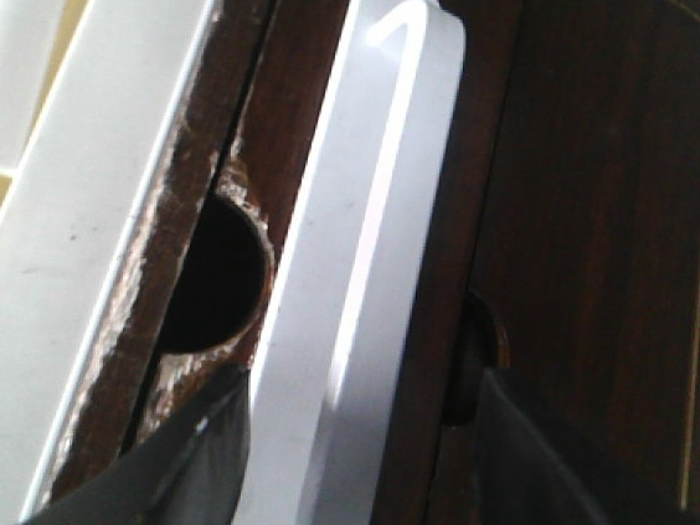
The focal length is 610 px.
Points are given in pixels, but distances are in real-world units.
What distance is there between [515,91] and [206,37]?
0.100 m

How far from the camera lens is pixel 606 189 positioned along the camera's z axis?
21.2 cm

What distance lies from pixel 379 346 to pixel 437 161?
4.4 cm

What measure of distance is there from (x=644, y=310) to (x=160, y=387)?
16.4 cm

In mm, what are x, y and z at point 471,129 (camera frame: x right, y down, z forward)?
(37, -40, 184)

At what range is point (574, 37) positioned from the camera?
0.700 feet

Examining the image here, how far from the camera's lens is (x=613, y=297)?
0.209 meters

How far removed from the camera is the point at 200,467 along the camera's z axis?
85 mm

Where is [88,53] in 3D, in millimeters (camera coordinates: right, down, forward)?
(-63, -50, 148)

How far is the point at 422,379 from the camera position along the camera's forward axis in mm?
172

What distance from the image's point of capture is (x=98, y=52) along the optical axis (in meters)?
0.149

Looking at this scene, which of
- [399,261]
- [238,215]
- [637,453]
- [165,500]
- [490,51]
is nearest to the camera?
[165,500]

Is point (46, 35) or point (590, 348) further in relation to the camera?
point (590, 348)

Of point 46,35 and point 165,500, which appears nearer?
point 165,500

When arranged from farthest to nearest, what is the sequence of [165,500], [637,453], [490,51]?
[637,453], [490,51], [165,500]

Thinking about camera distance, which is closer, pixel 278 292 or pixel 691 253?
pixel 278 292

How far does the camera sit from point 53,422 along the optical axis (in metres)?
0.140

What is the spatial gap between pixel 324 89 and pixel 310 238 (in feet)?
0.158

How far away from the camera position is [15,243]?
0.140m

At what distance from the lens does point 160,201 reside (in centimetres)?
14.7

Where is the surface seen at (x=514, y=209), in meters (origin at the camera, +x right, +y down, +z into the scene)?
(0.052, -0.017, 0.194)

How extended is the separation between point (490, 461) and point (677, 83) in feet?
0.645

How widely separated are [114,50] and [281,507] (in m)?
0.115
